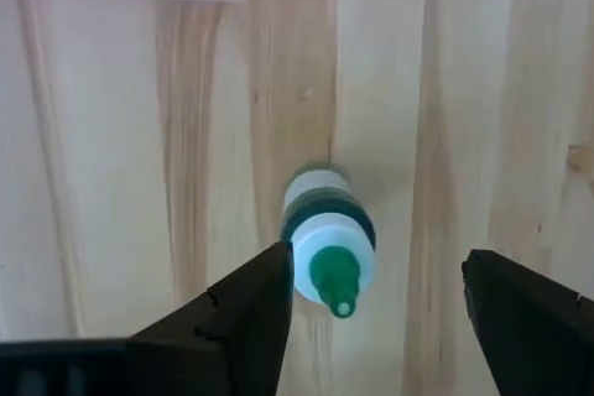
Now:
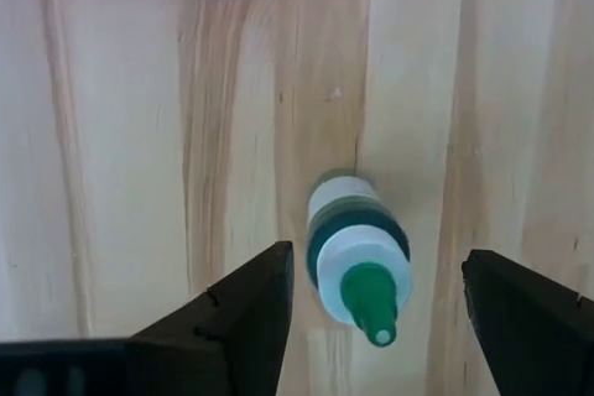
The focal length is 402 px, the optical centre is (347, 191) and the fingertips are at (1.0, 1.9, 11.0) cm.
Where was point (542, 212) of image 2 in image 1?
[507, 199]
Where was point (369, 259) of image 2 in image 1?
[336, 242]
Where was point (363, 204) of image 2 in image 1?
[333, 194]
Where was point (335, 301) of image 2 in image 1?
[305, 280]
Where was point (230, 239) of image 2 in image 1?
[212, 234]
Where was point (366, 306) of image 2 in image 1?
[331, 283]
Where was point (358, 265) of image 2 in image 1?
[325, 248]
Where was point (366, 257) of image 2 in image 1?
[333, 241]
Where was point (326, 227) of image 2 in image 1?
[297, 215]
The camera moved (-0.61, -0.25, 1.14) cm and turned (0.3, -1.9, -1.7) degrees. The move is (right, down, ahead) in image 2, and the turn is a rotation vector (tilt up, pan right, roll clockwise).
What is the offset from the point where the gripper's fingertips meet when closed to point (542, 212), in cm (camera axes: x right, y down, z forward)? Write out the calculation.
In image 1: (507, 199)
Lens distortion: small
Without the rotation = (507, 199) rotated by (-0.3, 1.9, 1.7) degrees = (522, 206)
Disparity in x = 522 - 542 = -20 px
Pixels from centre = 522 - 347 = 175 px
Depth = (focal length * move right - pixels from centre * move ahead) / disparity = (402 * (-0.61) - 175 * 1.14) / (-20) = (-245.22 - 199.5) / (-20) = -444.72 / (-20) = 22.2 cm
Right of the camera = (x - centre x) * depth / focal length = (542 - 347) * 22.2 / 402 = 10.8 cm
Down from the camera = (y - centre y) * depth / focal length = (212 - 191) * 22.2 / 402 = 1.2 cm
From the fingertips = (right, down, depth) - fingertips = (10.8, 1.2, 22.2) - (1.0, 1.9, 11.0) = (9.8, -0.7, 11.2) cm
Between the fingers? no
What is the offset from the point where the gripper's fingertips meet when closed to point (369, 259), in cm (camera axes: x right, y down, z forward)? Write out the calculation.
In image 1: (336, 242)
Lens distortion: small
Without the rotation = (336, 242) rotated by (-0.3, 1.9, 1.7) degrees = (348, 244)
Disparity in x = 348 - 369 = -21 px
Pixels from centre = 348 - 347 = 1 px
Depth = (focal length * move right - pixels from centre * move ahead) / disparity = (402 * (-0.61) - 1 * 1.14) / (-21) = (-245.22 - 1.14) / (-21) = -246.36 / (-21) = 11.7 cm
Right of the camera = (x - centre x) * depth / focal length = (369 - 347) * 11.7 / 402 = 0.6 cm
Down from the camera = (y - centre y) * depth / focal length = (259 - 191) * 11.7 / 402 = 2.0 cm
From the fingertips = (right, down, depth) - fingertips = (0.6, 2.0, 11.7) - (1.0, 1.9, 11.0) = (-0.4, 0.1, 0.7) cm
Between the fingers? maybe
